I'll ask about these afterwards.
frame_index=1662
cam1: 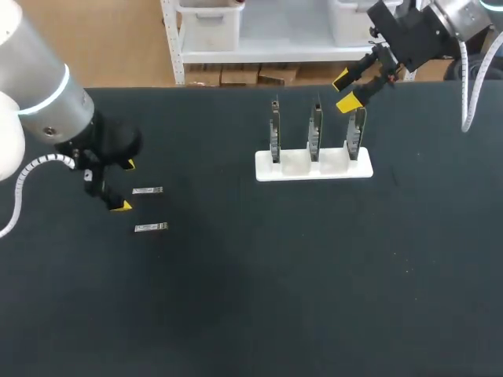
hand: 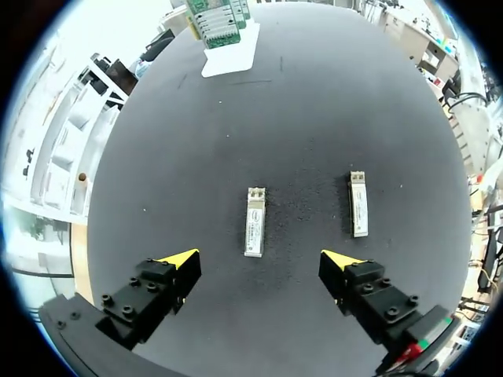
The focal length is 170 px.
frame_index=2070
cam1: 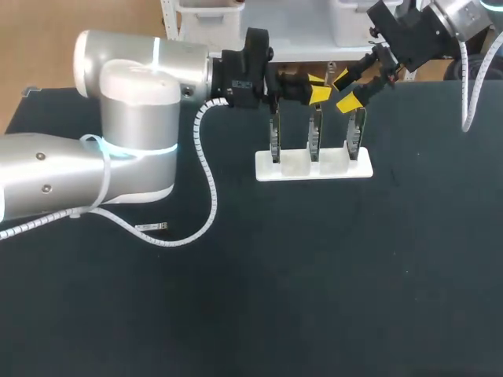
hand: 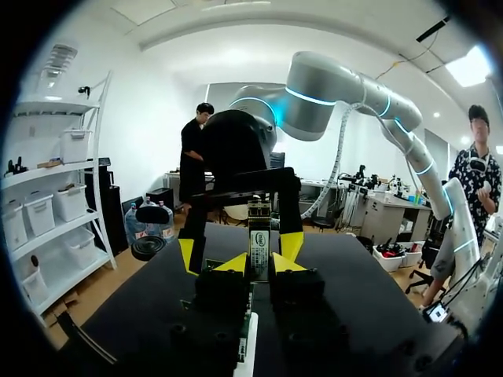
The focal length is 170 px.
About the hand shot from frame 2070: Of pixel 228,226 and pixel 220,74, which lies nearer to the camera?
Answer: Pixel 228,226.
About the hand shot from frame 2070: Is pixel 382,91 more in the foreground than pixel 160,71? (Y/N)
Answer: Y.
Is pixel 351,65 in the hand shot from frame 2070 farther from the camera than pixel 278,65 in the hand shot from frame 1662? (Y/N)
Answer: Y.
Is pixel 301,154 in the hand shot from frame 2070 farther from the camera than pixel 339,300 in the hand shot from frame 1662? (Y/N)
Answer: Y.
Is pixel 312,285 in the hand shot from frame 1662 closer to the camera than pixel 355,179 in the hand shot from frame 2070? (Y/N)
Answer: Y.
